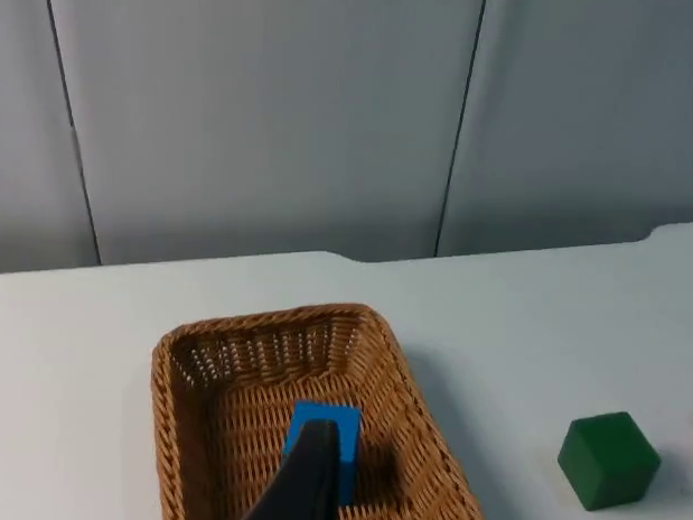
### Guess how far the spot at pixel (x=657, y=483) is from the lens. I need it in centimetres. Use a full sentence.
The spot at pixel (x=657, y=483) sits 55.6 centimetres from the camera.

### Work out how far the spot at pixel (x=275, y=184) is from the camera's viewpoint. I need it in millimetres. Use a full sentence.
The spot at pixel (x=275, y=184) sits 777 millimetres from the camera.

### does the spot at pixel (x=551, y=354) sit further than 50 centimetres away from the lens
Yes

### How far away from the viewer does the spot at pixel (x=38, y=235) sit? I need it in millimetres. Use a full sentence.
The distance from the camera to the spot at pixel (x=38, y=235) is 765 millimetres.

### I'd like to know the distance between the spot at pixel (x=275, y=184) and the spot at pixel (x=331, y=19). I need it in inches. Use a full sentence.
The Euclidean distance from the spot at pixel (x=275, y=184) to the spot at pixel (x=331, y=19) measures 7.5 inches.

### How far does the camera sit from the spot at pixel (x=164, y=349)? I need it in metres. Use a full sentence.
Relative to the camera, the spot at pixel (x=164, y=349) sits at a depth of 0.555 metres.

